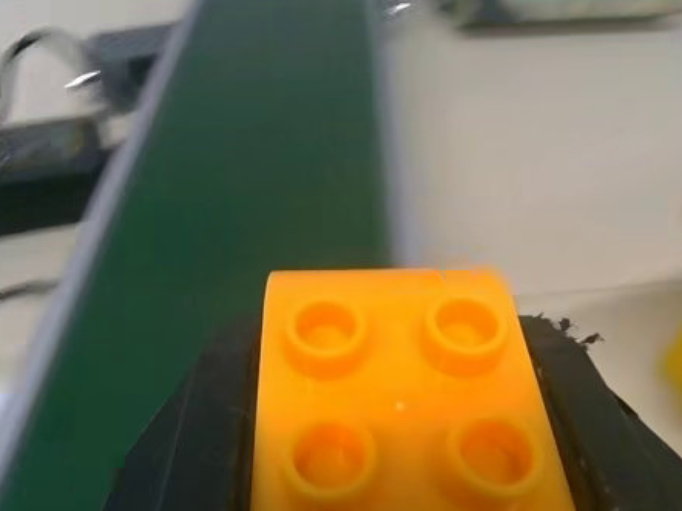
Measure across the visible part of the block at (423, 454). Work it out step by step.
Actual size ≈ 3.2 cm
Opposite edges: (253, 454), (557, 454)
Apparent size = 557 − 253 = 304 px
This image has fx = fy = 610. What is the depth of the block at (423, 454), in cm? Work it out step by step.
Distance = focal length × actual size ÷ apparent size = 610 × 3.2 ÷ 304 = 6.4 cm
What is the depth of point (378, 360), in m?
0.07
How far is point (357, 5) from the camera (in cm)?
30.5
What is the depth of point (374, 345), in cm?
7.4
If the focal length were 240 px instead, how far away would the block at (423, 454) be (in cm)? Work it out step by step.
Distance = focal length × actual size ÷ apparent size = 240 × 3.2 ÷ 304 = 2.5 cm
